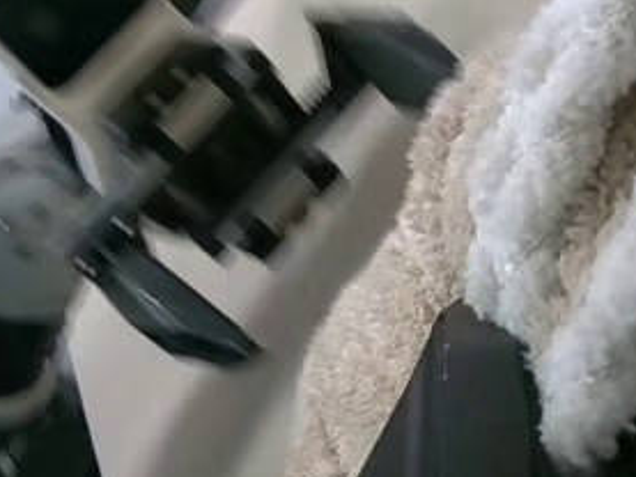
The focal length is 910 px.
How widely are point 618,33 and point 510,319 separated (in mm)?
23

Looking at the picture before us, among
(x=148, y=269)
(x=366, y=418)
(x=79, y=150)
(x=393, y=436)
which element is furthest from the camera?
(x=79, y=150)

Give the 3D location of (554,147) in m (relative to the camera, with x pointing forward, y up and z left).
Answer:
(0.067, 0.007, -0.018)

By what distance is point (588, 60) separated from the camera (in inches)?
2.60

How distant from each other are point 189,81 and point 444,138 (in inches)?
5.84

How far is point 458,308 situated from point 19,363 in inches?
13.19

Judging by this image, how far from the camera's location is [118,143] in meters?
0.263

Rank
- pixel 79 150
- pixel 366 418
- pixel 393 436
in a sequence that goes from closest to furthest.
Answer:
1. pixel 393 436
2. pixel 366 418
3. pixel 79 150

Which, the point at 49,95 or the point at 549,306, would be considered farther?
the point at 49,95

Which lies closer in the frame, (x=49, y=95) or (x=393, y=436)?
(x=393, y=436)

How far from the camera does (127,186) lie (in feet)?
0.844

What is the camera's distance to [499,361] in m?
0.067

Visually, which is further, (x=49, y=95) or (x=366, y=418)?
(x=49, y=95)

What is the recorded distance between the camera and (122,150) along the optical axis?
0.264 metres

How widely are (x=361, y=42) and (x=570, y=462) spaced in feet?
0.673

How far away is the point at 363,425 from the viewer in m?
0.114

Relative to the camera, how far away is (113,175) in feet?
0.900

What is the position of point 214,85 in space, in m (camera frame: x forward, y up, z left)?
(0.257, 0.042, 0.028)

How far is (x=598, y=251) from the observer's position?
65 millimetres

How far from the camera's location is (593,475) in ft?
0.203

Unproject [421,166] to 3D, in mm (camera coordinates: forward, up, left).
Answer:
(125, 10, -14)

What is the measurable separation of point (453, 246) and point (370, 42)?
0.154 m
